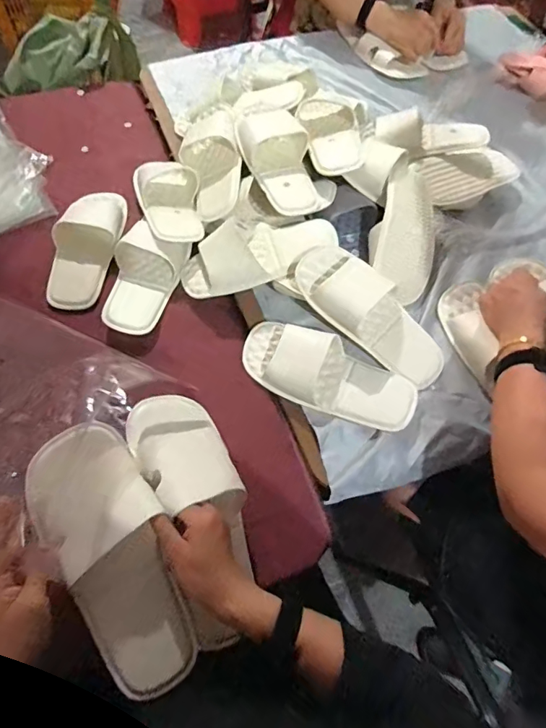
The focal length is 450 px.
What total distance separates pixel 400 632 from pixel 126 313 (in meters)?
0.907

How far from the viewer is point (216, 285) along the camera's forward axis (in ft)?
2.168

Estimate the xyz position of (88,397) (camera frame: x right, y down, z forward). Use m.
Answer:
(-0.237, 0.043, 0.580)

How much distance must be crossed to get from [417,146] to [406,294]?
0.931 ft

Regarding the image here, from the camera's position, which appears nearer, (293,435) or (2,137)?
(293,435)

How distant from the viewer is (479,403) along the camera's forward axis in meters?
0.620

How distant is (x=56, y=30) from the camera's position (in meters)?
1.102

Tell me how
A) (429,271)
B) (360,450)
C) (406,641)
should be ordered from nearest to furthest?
1. (360,450)
2. (429,271)
3. (406,641)

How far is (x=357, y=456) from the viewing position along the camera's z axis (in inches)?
23.25

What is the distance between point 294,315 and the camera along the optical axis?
26.99 inches

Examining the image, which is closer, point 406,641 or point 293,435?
point 293,435

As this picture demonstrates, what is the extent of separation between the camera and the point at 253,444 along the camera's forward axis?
600mm

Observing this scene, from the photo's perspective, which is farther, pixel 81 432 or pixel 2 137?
pixel 2 137

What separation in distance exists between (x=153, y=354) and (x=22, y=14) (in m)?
1.770

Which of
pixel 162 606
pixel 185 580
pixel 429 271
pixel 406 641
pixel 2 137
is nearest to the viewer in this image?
pixel 185 580

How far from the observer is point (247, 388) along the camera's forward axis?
24.77 inches

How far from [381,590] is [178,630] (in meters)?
0.711

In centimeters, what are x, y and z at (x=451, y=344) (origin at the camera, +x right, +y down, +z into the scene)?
(25.9, -2.9, 65.7)

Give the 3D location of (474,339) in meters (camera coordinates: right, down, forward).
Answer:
(0.285, -0.035, 0.638)

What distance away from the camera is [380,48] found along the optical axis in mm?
931

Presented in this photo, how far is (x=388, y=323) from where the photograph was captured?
0.645 m

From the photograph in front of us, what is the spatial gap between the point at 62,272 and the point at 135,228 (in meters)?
0.128

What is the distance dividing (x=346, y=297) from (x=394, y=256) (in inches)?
4.94
